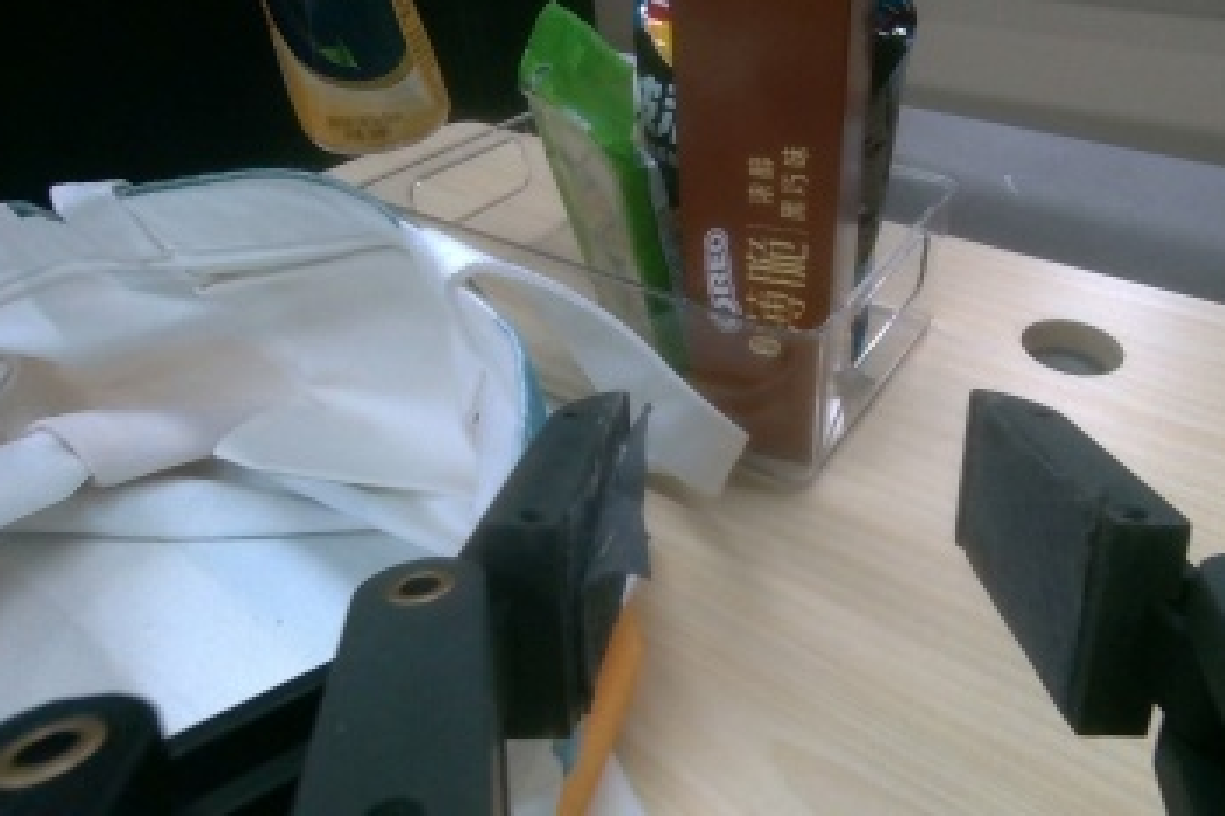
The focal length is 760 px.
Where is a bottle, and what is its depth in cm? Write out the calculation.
Location: (348, 43)
Edge pixels: (280, 75), (425, 33)
Apparent span = √((425 − 280)² + (75 − 33)²) = 151 px
Actual span ≈ 5.7 cm
Distance = focal length × actual span / apparent span = 760 × 5.7 / 151 = 28.7 cm
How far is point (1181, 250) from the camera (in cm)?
175.8
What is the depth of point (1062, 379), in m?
0.363
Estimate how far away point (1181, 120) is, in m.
1.313
